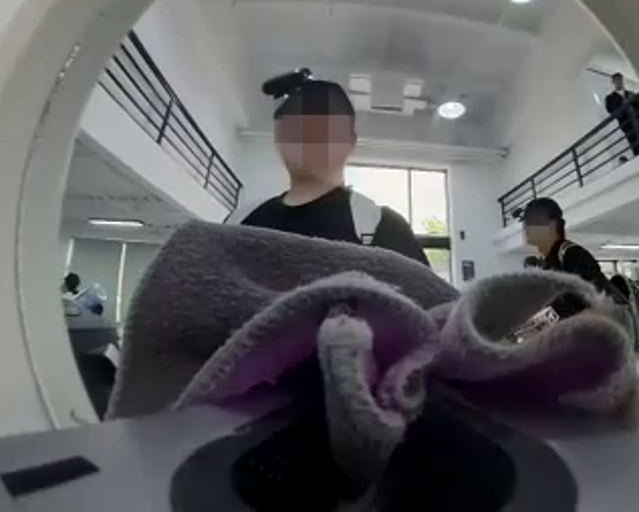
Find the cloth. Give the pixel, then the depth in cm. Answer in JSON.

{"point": [323, 301], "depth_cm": 8.8}

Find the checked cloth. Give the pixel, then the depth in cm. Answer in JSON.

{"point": null, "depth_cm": null}

